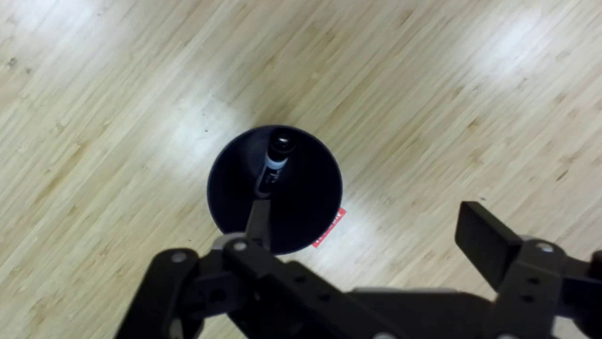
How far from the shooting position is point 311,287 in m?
0.088

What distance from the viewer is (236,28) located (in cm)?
30.9

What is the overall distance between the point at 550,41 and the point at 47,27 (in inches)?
18.41

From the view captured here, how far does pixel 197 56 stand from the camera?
31.1 cm

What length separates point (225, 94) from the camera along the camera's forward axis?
321 millimetres

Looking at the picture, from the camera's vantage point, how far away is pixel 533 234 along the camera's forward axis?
0.392 m

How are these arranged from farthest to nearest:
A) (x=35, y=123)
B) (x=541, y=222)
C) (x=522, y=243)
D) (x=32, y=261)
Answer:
(x=541, y=222)
(x=32, y=261)
(x=35, y=123)
(x=522, y=243)

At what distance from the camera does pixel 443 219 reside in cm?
37.6

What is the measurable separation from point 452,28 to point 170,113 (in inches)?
10.97

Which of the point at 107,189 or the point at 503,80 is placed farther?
the point at 503,80

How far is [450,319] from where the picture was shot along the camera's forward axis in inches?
3.38

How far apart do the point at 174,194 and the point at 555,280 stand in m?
0.310

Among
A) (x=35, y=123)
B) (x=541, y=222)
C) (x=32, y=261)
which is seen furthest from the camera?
(x=541, y=222)

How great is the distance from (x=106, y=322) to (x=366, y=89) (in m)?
0.356

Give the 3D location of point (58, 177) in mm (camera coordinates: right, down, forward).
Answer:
(-225, 6, 320)

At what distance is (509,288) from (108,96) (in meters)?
0.331

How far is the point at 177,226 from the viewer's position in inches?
13.52

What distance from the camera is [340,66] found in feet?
1.073

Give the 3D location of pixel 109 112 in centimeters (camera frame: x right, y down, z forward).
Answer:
(-17.3, -5.3, 31.3)

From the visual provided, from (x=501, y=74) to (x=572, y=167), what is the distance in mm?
138

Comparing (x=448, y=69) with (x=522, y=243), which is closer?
(x=522, y=243)

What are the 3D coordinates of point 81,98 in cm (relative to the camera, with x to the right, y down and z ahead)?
(-19.6, -6.5, 30.8)

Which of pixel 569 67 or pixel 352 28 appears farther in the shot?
pixel 569 67
